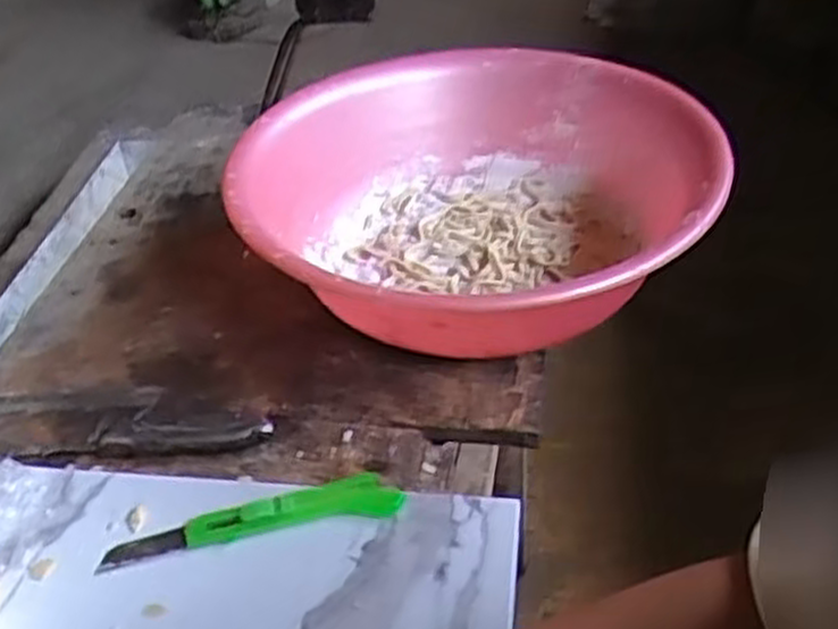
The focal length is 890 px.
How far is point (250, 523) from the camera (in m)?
0.586
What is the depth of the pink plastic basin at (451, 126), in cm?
78.7
